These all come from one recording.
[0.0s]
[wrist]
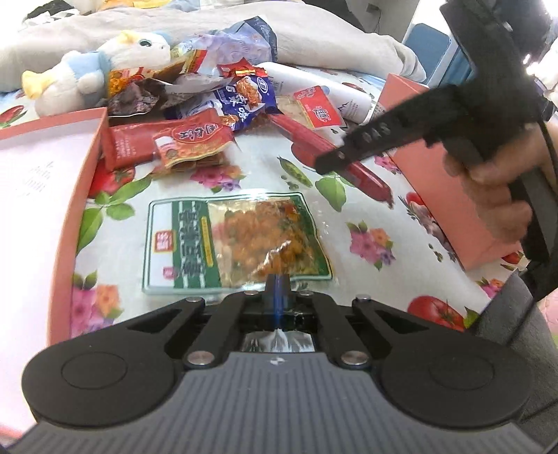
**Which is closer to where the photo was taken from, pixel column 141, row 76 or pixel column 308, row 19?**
Pixel column 141, row 76

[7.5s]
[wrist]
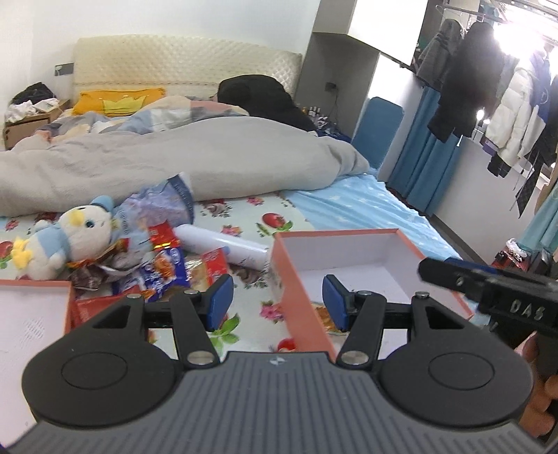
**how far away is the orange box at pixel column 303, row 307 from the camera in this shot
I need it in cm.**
39.4 cm

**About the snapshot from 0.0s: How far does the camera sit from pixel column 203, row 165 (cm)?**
26.9 cm

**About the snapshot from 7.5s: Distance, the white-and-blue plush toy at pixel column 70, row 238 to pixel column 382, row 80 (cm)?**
223.1 cm

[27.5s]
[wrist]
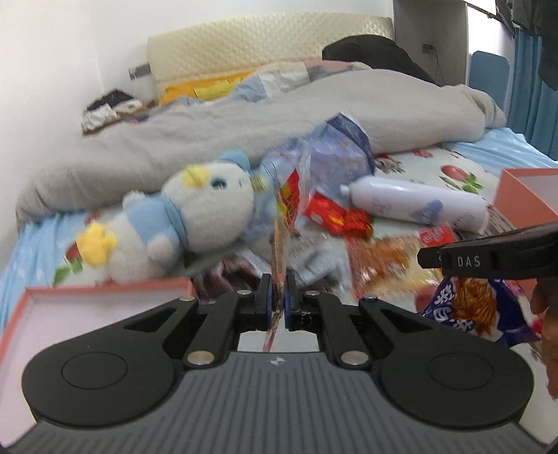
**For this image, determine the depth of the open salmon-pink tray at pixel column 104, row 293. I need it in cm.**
27.0 cm

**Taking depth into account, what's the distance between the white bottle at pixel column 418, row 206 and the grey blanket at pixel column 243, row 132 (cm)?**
35.8 cm

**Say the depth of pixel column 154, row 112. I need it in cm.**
102.1 cm

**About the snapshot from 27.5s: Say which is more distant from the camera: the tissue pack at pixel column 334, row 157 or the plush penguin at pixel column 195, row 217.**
The tissue pack

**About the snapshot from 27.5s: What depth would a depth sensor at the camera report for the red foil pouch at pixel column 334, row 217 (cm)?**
35.9 cm

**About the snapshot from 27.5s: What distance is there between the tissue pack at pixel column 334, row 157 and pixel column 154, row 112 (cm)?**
99.1 cm

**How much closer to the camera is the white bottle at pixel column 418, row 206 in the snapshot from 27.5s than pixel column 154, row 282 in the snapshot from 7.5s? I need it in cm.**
11.6 cm

